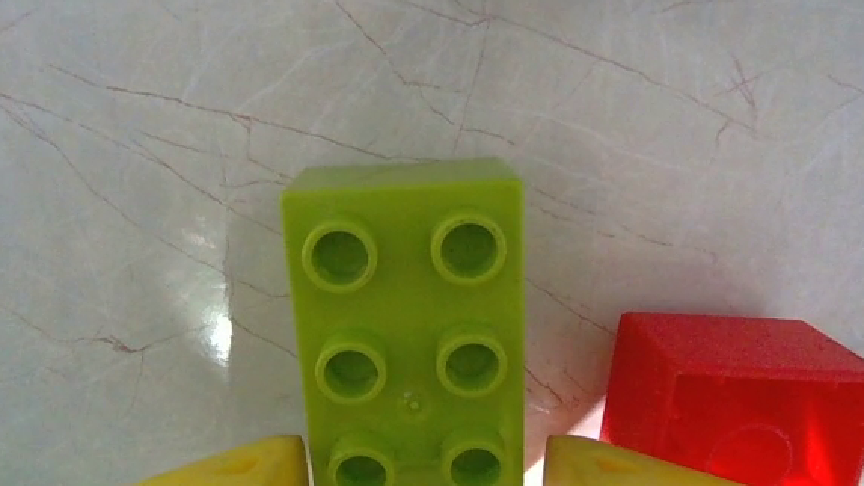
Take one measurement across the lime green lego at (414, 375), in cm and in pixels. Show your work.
Actual span ≈ 3.0 cm
Edge pixels: (303, 381), (521, 370)
Span in pixels = √((521 − 303)² + (381 − 370)²) = 218 px
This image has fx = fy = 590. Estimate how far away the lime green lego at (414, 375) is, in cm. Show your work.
Distance = focal length × actual span ÷ span in pixels = 590 × 3.0 ÷ 218 = 8.1 cm
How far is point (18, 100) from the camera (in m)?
0.09
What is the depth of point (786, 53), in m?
0.09
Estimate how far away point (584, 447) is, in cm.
8.3
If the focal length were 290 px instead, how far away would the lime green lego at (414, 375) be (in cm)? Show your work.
Distance = focal length × actual span ÷ span in pixels = 290 × 3.0 ÷ 218 = 4.0 cm
